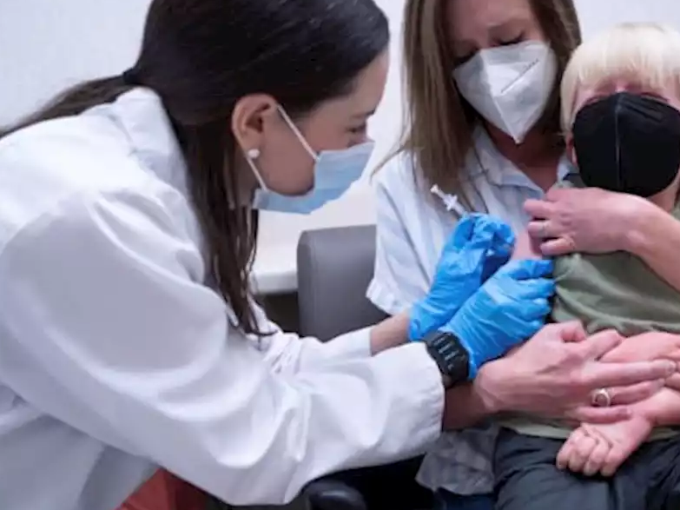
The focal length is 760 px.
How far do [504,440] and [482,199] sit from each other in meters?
0.43

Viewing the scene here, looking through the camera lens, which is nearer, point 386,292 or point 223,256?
point 223,256

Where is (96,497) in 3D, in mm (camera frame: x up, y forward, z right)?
(-308, 983, -308)

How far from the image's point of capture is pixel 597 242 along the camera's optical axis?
1107 millimetres

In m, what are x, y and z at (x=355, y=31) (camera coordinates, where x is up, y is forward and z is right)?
(0.29, 1.00, 0.02)

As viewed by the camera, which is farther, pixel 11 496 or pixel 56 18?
pixel 56 18

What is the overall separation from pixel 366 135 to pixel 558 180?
0.38 m

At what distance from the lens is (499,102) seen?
1.25 m

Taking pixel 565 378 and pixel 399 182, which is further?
pixel 399 182

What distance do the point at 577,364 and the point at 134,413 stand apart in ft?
1.91

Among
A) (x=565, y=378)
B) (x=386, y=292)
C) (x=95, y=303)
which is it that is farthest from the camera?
(x=386, y=292)

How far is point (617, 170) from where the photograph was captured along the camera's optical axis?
1.11 meters

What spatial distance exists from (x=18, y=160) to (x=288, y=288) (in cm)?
73

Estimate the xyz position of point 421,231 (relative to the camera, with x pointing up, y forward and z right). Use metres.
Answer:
(0.04, 1.30, 0.14)

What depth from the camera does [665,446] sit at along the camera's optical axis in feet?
3.28

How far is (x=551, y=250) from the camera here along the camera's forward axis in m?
1.15

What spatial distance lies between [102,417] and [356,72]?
1.74ft

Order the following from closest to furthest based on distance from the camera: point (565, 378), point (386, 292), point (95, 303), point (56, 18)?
point (95, 303) → point (565, 378) → point (386, 292) → point (56, 18)

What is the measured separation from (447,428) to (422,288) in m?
0.25

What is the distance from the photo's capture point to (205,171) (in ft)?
3.41

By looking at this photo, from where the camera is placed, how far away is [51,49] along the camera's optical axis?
1930mm

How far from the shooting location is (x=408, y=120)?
1379 mm

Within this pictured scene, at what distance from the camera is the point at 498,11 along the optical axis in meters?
1.24
